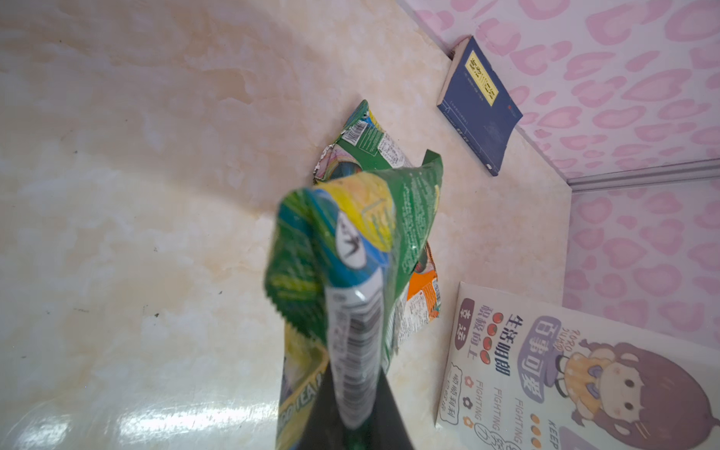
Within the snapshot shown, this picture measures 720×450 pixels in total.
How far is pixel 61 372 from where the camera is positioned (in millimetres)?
169

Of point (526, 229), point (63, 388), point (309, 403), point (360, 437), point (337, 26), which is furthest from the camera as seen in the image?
point (526, 229)

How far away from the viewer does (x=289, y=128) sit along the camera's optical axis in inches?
10.40

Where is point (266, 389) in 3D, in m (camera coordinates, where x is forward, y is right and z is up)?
(0.249, -0.091, -0.150)

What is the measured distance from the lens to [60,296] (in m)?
0.170

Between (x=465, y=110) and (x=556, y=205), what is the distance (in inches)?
16.76

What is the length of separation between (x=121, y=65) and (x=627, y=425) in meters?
0.486

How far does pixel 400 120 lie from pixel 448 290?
0.827 ft

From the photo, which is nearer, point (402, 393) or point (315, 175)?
point (315, 175)

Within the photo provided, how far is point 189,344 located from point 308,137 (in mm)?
211

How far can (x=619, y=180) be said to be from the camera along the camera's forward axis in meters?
0.683

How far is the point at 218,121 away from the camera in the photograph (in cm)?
22.5

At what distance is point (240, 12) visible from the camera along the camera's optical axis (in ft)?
0.785

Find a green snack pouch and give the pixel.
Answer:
(352, 234)

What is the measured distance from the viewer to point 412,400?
36.3 cm

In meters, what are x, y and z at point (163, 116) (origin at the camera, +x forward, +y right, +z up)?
(0.203, -0.158, 0.082)

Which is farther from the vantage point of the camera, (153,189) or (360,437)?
(153,189)

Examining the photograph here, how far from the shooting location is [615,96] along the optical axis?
47.8 centimetres
